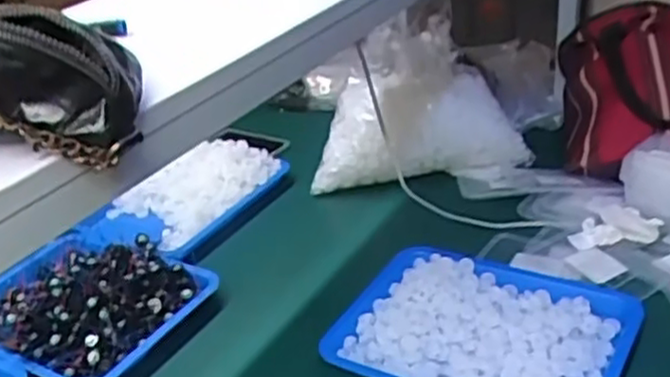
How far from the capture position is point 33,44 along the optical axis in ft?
1.42

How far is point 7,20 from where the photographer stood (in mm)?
429

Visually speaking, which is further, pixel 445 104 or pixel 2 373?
pixel 445 104

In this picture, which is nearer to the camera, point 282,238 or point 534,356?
point 534,356

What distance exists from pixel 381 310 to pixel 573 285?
244 millimetres

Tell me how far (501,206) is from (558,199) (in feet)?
0.28

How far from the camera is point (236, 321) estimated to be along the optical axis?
100.2 centimetres

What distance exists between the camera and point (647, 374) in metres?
0.84

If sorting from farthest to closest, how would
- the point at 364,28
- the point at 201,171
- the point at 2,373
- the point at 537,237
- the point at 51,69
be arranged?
the point at 201,171 > the point at 537,237 > the point at 2,373 > the point at 364,28 > the point at 51,69

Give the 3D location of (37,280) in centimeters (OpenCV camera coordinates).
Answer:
(-40.4, 12.6, 99.1)

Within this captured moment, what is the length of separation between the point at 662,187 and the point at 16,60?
83.4 cm

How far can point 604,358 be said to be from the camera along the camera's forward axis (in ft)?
2.72

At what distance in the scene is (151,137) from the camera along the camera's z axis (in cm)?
51.4

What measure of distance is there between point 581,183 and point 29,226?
0.82 m

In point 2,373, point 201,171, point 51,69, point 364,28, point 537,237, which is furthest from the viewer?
point 201,171

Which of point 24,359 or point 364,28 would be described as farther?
point 24,359

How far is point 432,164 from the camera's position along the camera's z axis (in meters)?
1.14

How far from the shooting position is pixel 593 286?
0.92 meters

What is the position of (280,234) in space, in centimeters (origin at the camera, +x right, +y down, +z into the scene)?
(-8.3, 7.0, 111.0)

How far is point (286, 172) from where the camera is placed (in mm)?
1164

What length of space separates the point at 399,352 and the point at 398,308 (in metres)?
0.07

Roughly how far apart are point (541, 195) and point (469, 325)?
0.30 m

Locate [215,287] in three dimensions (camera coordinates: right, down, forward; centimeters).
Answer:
(-16.2, 13.5, 99.4)
